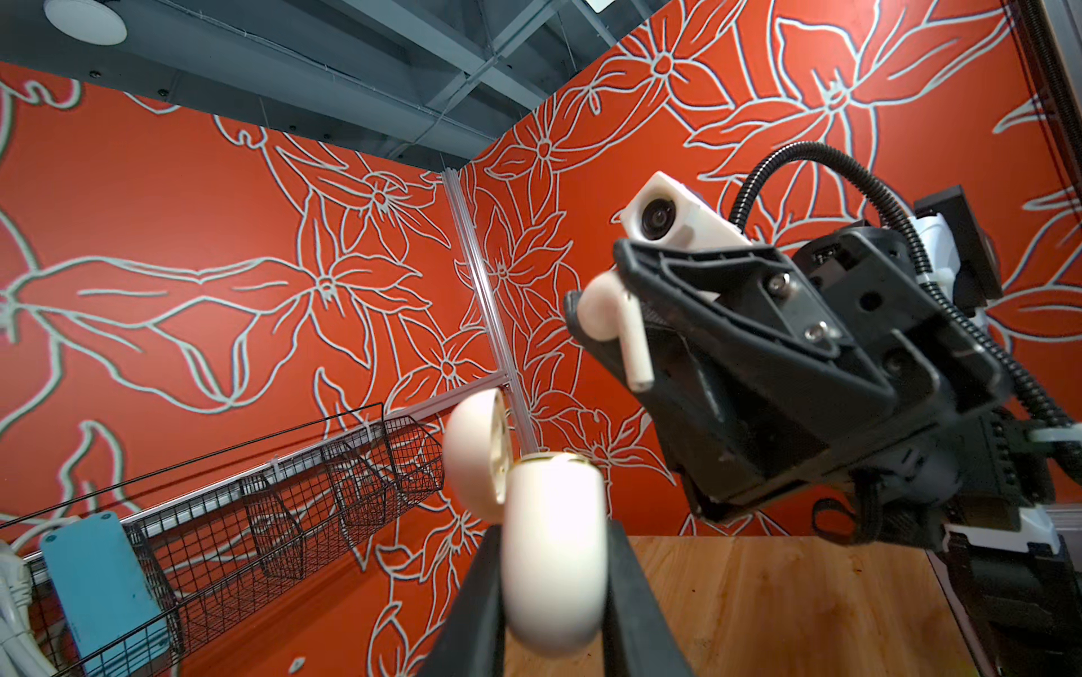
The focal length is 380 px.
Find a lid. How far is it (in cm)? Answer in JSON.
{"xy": [477, 452], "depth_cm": 8.3}
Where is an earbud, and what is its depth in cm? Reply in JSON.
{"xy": [609, 316], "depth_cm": 9.8}
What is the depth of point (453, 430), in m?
0.088
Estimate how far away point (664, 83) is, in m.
0.741
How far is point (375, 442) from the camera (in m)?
0.687
